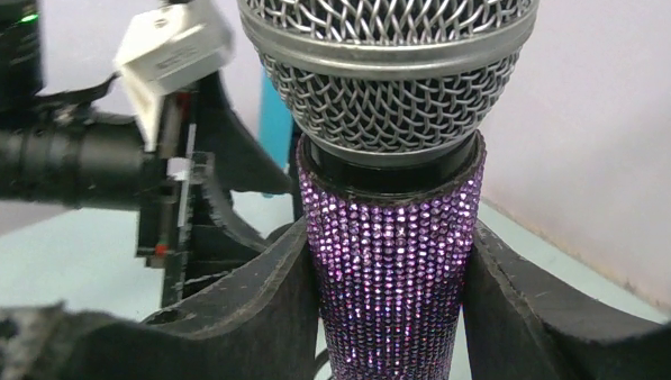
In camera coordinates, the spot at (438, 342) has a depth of 126 millimetres.
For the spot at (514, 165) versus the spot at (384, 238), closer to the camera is the spot at (384, 238).
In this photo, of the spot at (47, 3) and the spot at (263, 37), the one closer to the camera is the spot at (263, 37).
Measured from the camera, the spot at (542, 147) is 666 millimetres away.
